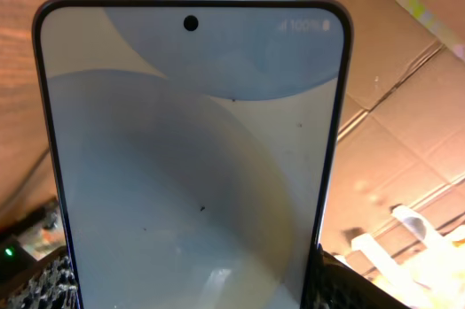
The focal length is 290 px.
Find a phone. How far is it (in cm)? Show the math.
Position in the image: (193, 85)
Edges: (53, 159), (331, 160)
Apparent size = √((331 - 53)² + (160 - 159)²) = 278 px
Physical size ≈ 7.4 cm
Distance = focal length · physical size / apparent size = 290 · 7.4 / 278 = 7.7 cm
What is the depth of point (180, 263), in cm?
8.8
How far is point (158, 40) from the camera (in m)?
0.07
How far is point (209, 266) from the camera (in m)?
0.09
